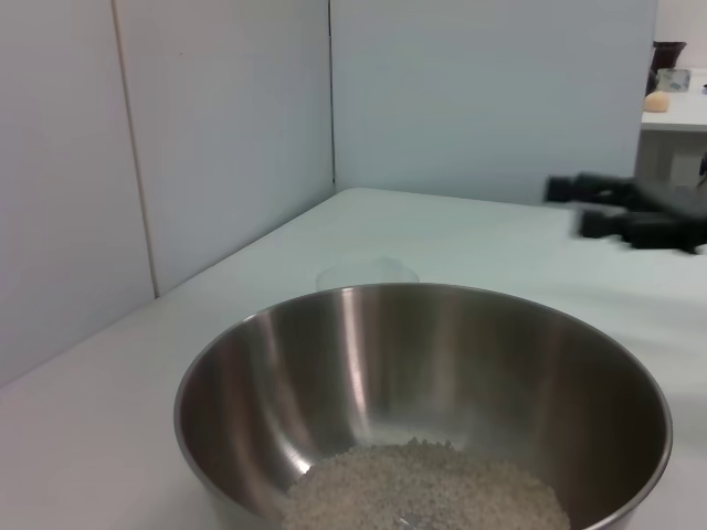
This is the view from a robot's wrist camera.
pixel (324, 437) vs pixel (595, 392) nearer camera:
pixel (595, 392)
distance from camera to pixel (516, 255) (millimeters):
686
pixel (567, 485) z-depth (millimeters):
343
pixel (384, 385) depth value (millimeters):
412
pixel (625, 272) depth estimate (millimeters):
640
pixel (91, 178) depth (from camera) (millimeters):
516
